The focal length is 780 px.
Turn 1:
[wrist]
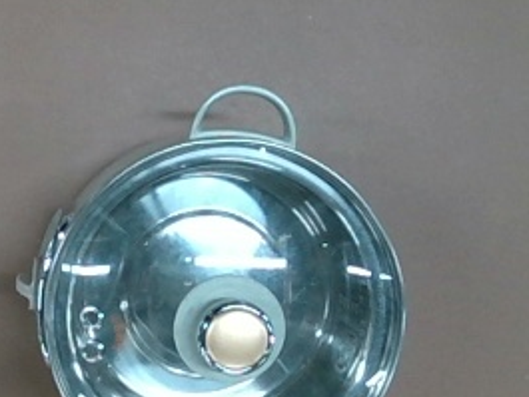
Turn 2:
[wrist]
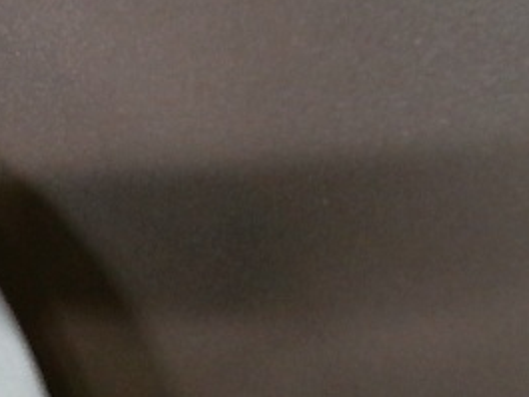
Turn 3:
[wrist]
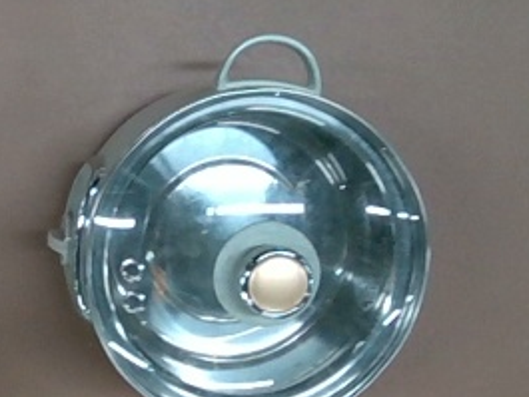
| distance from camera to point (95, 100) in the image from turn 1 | 616 millimetres |
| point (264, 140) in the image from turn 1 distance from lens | 525 millimetres |
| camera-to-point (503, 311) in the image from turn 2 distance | 135 millimetres |
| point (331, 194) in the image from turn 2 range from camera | 140 millimetres |
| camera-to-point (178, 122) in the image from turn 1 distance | 630 millimetres |
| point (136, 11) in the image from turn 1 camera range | 619 millimetres |
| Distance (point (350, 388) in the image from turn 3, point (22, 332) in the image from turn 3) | 271 millimetres |
